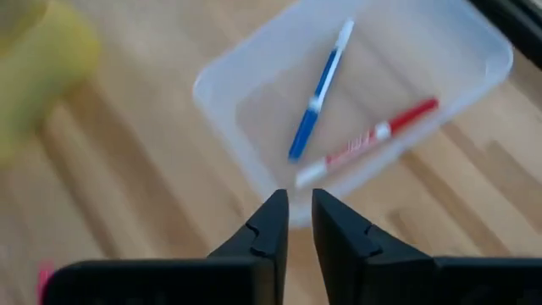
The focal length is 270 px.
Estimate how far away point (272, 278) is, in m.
0.055
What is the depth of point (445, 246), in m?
0.216
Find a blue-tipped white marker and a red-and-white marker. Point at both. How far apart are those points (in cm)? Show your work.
Blue-tipped white marker: pixel (309, 119), depth ≈ 23.7 cm
Red-and-white marker: pixel (386, 128), depth ≈ 22.6 cm
Gap in the image plane ≈ 6.3 cm
Depth gap = 23.7 − 22.6 = 1.1 cm
Straight-line distance = √(gap in the image plane² + depth gap²) = √(6.3² + 1.1²) = 6.4 cm
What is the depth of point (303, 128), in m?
0.237
